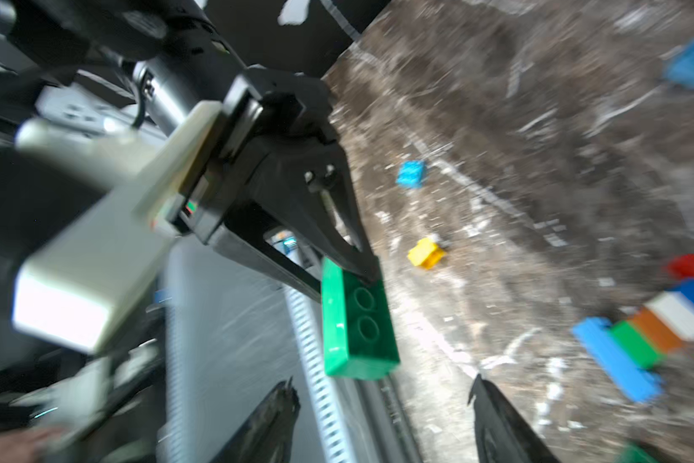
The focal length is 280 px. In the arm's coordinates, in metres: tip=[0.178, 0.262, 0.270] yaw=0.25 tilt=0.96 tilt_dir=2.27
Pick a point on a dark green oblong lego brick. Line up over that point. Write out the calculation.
Dark green oblong lego brick: pixel (644, 354)
Where the gripper would land: (509, 362)
Gap right in the image ≈ 0.109 m
Gap up in the image ≈ 0.009 m
Image right, in the arm's axes = (cos(yaw), sin(yaw)) = (cos(0.25), sin(0.25)) = (0.969, 0.247)
Image up, in the arm's axes = (-sin(yaw), cos(yaw)) = (-0.247, 0.969)
Move = gap right × image right + gap up × image up = 0.109 × (0.969, 0.247) + 0.009 × (-0.247, 0.969) = (0.103, 0.036) m
New position = tip + move = (0.178, 0.262) + (0.103, 0.036) = (0.281, 0.298) m
Distance to move = √(0.103² + 0.036²) = 0.109 m
Lined up before moving (within 0.02 m)? 0.109 ≥ 0.02, so no
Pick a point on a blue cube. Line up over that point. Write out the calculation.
Blue cube: pixel (411, 175)
Where the gripper would land: (509, 362)
Gap right in the image ≈ -0.096 m
Gap up in the image ≈ 0.230 m
Image right, in the arm's axes = (cos(yaw), sin(yaw)) = (cos(0.25), sin(0.25)) = (0.969, 0.247)
Image up, in the arm's axes = (-sin(yaw), cos(yaw)) = (-0.247, 0.969)
Move = gap right × image right + gap up × image up = -0.096 × (0.969, 0.247) + 0.230 × (-0.247, 0.969) = (-0.150, 0.199) m
New position = tip + move = (0.178, 0.262) + (-0.150, 0.199) = (0.028, 0.461) m
Distance to move = √((-0.150)² + 0.199²) = 0.249 m
Lined up before moving (within 0.02 m)? 0.249 ≥ 0.02, so no
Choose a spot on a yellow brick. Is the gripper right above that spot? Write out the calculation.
Yellow brick: pixel (424, 256)
Where the gripper would land: (509, 362)
Gap right in the image ≈ -0.077 m
Gap up in the image ≈ 0.111 m
Image right, in the arm's axes = (cos(yaw), sin(yaw)) = (cos(0.25), sin(0.25)) = (0.969, 0.247)
Image up, in the arm's axes = (-sin(yaw), cos(yaw)) = (-0.247, 0.969)
Move = gap right × image right + gap up × image up = -0.077 × (0.969, 0.247) + 0.111 × (-0.247, 0.969) = (-0.102, 0.089) m
New position = tip + move = (0.178, 0.262) + (-0.102, 0.089) = (0.076, 0.351) m
Distance to move = √((-0.102)² + 0.089²) = 0.135 m
Lined up (within 0.02 m)? 0.135 ≥ 0.02, so no
